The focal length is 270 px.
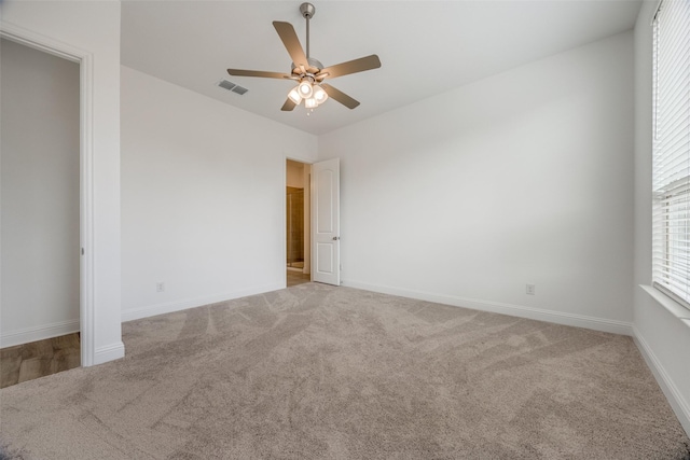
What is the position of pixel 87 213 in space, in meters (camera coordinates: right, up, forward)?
(-1.93, 0.12, 2.04)

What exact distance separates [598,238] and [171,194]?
482 centimetres

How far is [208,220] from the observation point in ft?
12.4

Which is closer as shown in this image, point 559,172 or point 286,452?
point 286,452

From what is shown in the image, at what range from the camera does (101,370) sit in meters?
1.99

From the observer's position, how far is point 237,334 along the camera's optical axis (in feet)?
8.73

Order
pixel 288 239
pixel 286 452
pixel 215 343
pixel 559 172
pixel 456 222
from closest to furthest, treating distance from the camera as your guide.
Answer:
pixel 286 452
pixel 215 343
pixel 559 172
pixel 456 222
pixel 288 239

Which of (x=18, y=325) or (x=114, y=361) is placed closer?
(x=114, y=361)

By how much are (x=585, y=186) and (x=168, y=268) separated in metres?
4.80

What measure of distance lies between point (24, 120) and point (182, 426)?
3228mm

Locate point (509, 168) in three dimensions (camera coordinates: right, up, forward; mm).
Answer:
(1944, 727, 3207)

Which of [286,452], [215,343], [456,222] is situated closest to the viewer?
[286,452]

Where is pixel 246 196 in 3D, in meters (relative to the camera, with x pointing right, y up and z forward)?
(-1.53, 0.52, 4.21)

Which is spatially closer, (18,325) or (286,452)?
(286,452)

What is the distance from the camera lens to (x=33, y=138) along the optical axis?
2.62 metres

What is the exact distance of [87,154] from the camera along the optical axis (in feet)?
6.67

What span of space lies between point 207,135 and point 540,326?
4671 millimetres

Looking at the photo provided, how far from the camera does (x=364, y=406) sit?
62.3 inches

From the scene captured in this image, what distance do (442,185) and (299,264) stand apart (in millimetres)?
4956

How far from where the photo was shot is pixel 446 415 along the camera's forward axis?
4.96 ft

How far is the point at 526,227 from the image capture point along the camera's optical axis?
3096mm

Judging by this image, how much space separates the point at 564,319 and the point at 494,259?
2.93 feet

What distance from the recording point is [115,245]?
217 centimetres
